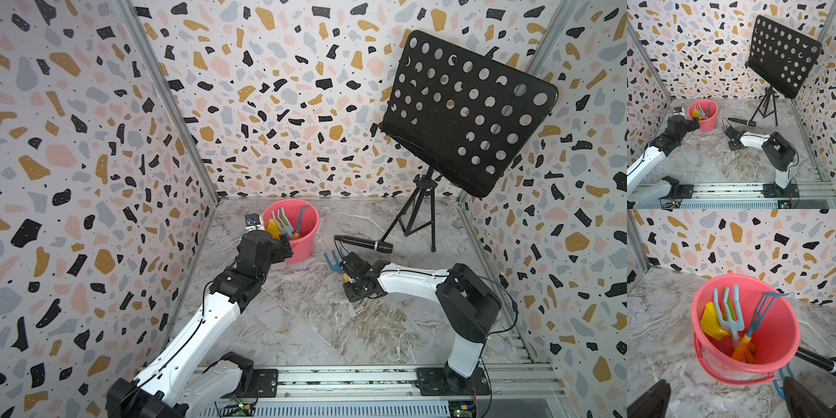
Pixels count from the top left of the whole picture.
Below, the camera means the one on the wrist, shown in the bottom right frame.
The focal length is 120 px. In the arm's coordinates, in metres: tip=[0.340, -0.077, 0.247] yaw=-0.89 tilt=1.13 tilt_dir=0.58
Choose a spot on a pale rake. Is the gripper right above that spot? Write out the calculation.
Pale rake: pixel (731, 319)
Spot straight below the gripper: (706, 402)
Gap right in the image ≈ 0.033 m
Gap up in the image ≈ 0.138 m
Image right, in the arm's axes = (cos(yaw), sin(yaw)) = (cos(-0.89), sin(-0.89)) = (0.629, -0.777)
Image up, in the arm's axes = (-sin(yaw), cos(yaw)) = (0.777, 0.629)
Move = gap right · image right + gap up · image up = 0.033 · (0.629, -0.777) + 0.138 · (0.777, 0.629) = (0.128, 0.061) m
Goal = tip + move = (0.340, -0.077) + (0.128, 0.061) = (0.468, -0.016) m
Distance to move = √(0.128² + 0.061²) = 0.142 m
Lined up (within 0.02 m)? 0.142 ≥ 0.02, so no
